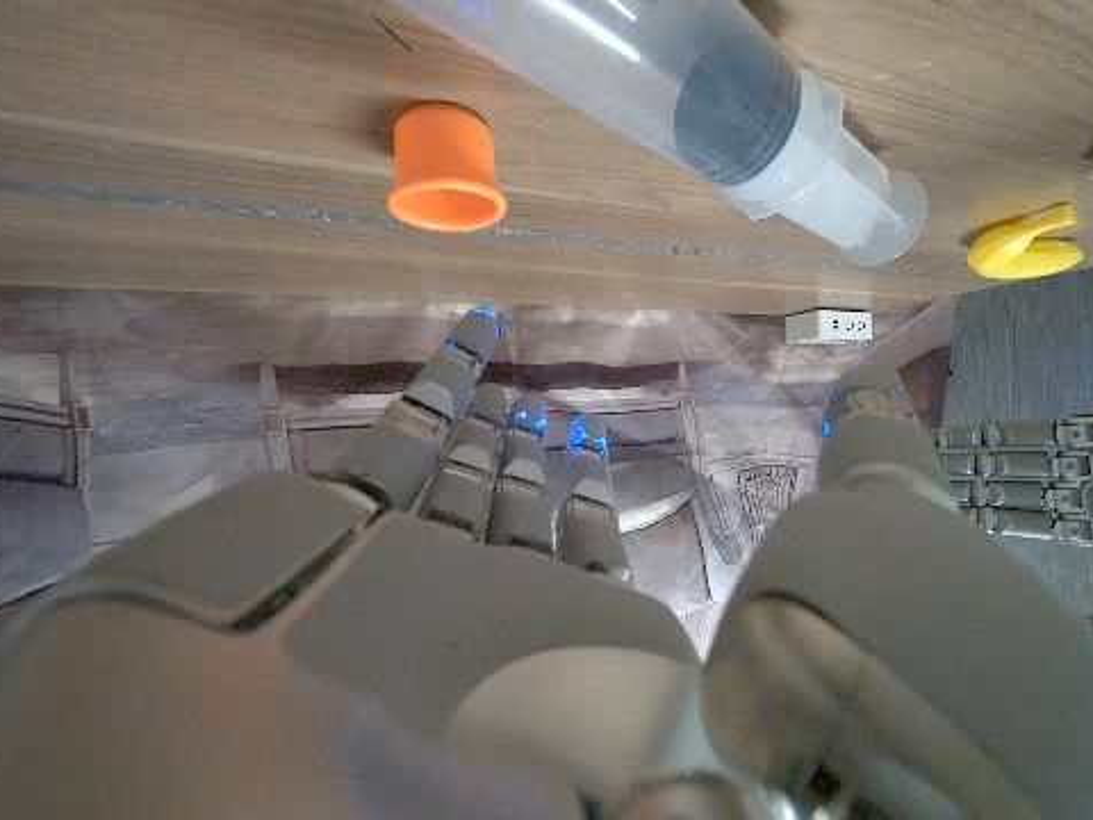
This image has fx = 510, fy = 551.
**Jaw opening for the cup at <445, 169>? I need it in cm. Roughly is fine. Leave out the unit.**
5

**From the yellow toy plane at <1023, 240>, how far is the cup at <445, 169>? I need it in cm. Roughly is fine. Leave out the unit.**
52

